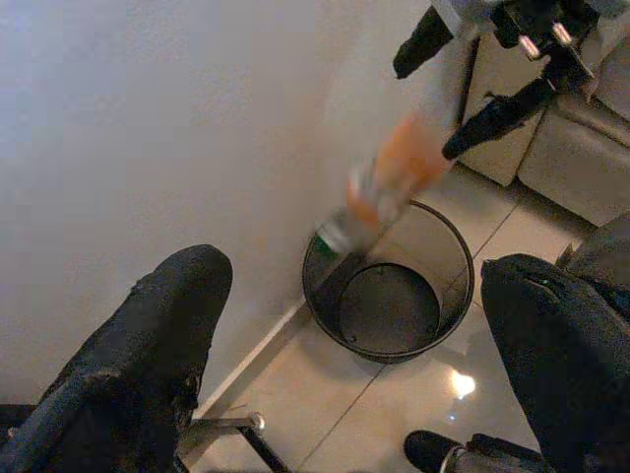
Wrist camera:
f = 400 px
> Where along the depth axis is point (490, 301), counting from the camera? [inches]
About 3.8 in.
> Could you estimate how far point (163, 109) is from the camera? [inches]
Looks like 11.9 in.
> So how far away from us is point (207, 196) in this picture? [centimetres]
That's 39.2 cm.
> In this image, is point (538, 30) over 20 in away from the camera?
no
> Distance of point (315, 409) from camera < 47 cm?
no
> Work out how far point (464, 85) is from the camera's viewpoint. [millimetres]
It's roughly 741 mm from the lens.
